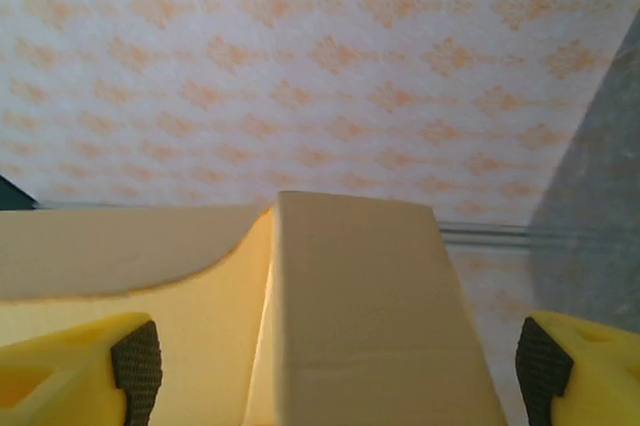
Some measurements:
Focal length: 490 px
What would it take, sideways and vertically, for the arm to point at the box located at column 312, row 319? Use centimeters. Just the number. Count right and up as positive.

-0.5, 0.2

